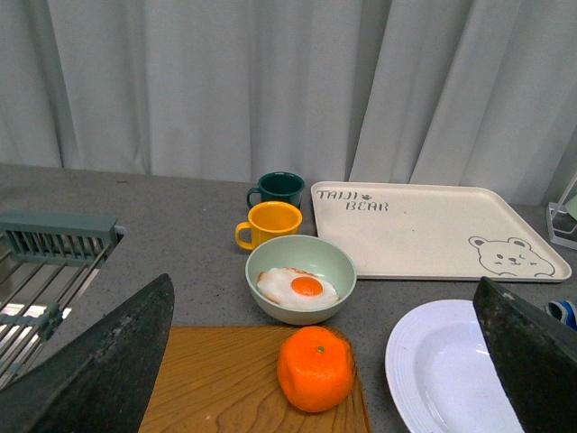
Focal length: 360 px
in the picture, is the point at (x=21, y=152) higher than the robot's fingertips Yes.
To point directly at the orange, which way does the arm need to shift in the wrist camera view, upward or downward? Down, in the camera frame.
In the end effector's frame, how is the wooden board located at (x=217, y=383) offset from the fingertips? The hand-frame displacement from the fingertips to the wooden board located at (x=217, y=383) is 3.1 inches left, 9.8 inches down and 5.8 inches forward.
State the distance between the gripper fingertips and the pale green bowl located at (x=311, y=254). Looks like 15.5 inches.
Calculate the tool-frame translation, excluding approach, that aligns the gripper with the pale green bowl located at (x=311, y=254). It's 0.9 inches right and 8.6 inches down in the gripper's frame.
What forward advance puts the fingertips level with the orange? Roughly 5.4 inches.
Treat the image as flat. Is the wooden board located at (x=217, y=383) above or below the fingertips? The wooden board located at (x=217, y=383) appears below the fingertips in the image.
